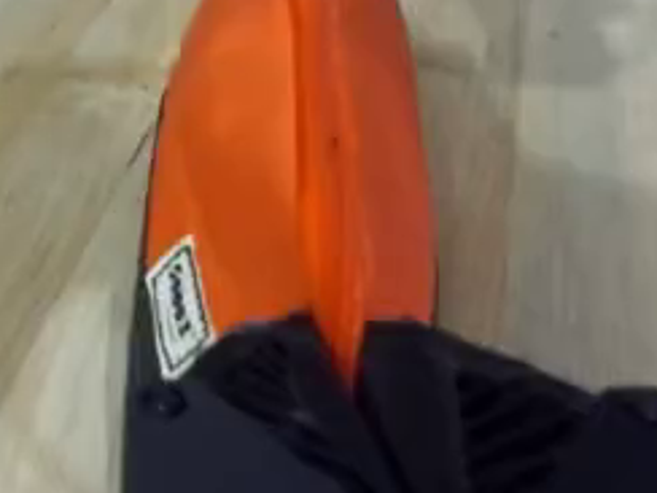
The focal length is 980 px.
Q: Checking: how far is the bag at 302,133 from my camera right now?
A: 23.9 centimeters.
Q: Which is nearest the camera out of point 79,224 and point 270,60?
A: Point 270,60.
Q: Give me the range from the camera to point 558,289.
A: 34.5 centimeters.
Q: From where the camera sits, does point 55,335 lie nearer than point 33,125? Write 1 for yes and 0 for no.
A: 1
